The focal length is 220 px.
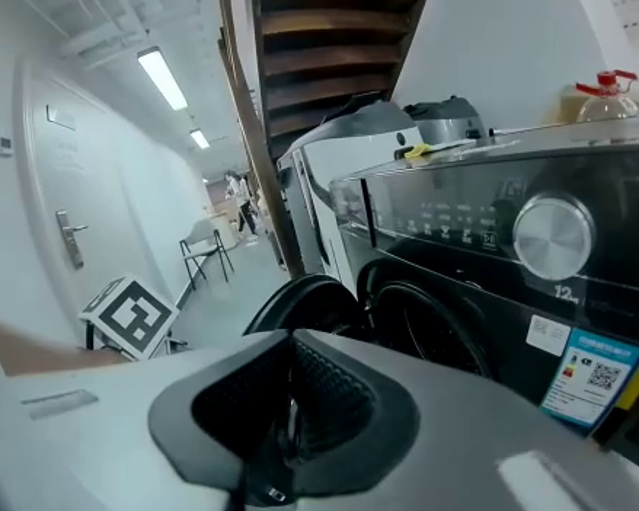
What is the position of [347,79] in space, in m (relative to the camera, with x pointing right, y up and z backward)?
(0.251, 1.358, -1.405)

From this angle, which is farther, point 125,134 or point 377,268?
point 125,134

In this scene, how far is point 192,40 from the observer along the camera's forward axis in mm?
1262

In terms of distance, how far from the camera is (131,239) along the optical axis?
5.049 ft

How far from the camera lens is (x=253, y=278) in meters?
2.31

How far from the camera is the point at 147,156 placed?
2047mm

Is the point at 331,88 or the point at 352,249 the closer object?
the point at 352,249

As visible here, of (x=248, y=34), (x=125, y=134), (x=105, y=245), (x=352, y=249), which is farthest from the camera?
(x=125, y=134)

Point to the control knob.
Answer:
[555,235]

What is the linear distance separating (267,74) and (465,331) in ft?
5.01

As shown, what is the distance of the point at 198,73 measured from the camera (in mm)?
1803

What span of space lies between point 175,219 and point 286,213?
1887 mm

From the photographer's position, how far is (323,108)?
1.59m

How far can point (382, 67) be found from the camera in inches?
53.34

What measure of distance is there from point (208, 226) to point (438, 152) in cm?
275.2

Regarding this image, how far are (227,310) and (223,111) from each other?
3177 millimetres

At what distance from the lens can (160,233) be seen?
2122 millimetres

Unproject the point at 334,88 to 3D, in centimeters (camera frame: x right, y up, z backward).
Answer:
(14.1, 126.2, -140.0)
